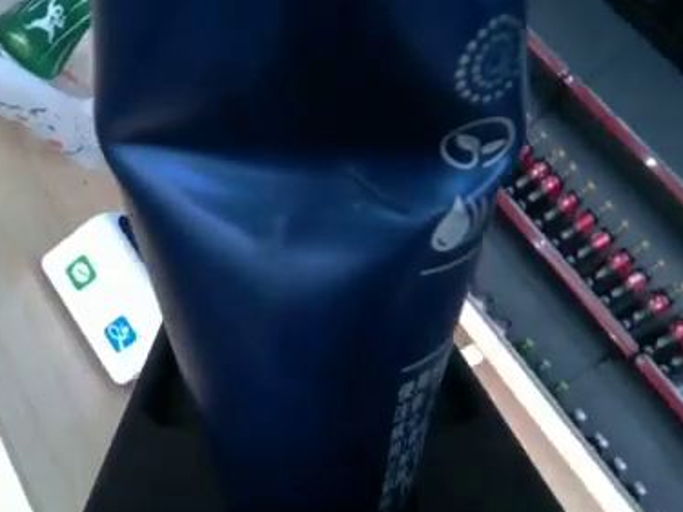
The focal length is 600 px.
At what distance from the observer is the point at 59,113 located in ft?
1.445

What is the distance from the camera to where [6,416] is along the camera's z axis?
0.899 ft

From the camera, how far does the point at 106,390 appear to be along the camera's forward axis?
346 millimetres

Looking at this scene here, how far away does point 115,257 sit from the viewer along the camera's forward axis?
34.5 cm

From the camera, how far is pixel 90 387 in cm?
33.5

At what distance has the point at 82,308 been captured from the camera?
0.343 metres

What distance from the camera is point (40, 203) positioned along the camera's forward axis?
0.422 m
